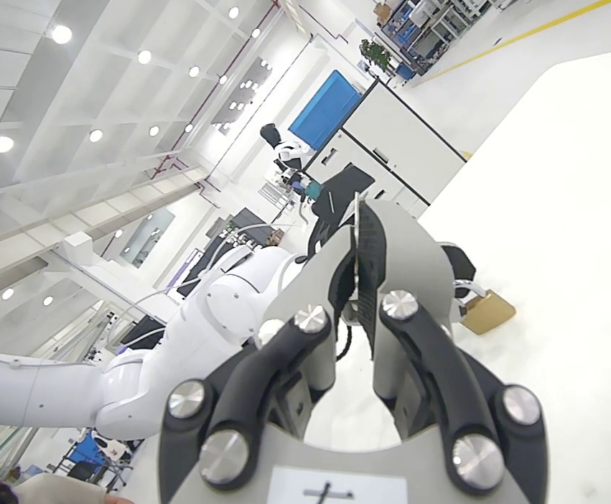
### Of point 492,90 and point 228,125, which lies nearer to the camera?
point 492,90

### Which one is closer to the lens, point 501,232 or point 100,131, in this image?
point 501,232

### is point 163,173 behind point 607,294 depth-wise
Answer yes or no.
yes

